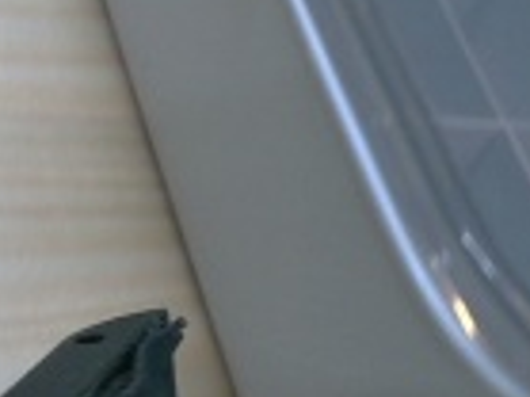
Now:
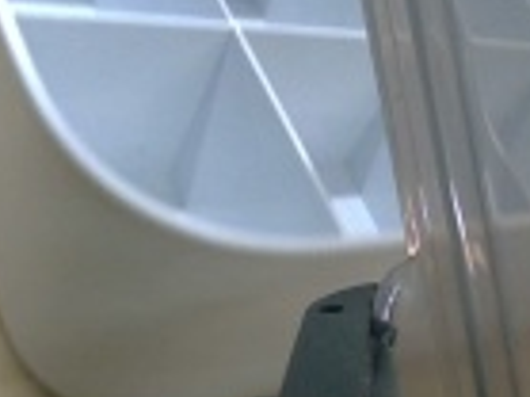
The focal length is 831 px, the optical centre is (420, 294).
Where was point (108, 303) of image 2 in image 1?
out of view
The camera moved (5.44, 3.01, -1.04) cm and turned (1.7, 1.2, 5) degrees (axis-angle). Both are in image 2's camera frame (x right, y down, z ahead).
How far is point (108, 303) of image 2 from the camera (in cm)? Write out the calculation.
Match in image 1: out of view, so can't triangulate
Depth ~ 14.7 cm
